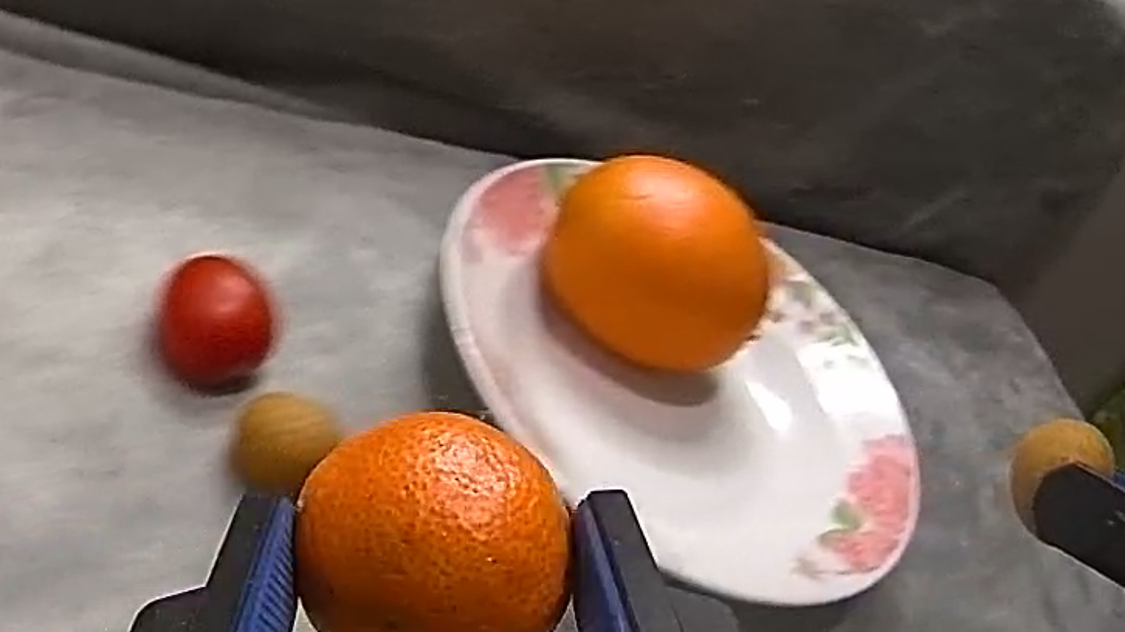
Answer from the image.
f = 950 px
How wide does the red tomato at [217, 309] measure?
[A] 0.030 m
[B] 0.065 m
[A] 0.030 m
I'd like to know the distance between the white floral plate at [767, 476] and the red tomato at [217, 309].
[A] 0.100 m
[B] 0.356 m
[C] 0.053 m
[D] 0.189 m
[D] 0.189 m
Do you think the red tomato at [217, 309] or the white floral plate is closer to the camera?
[A] the red tomato
[B] the white floral plate
[A] the red tomato
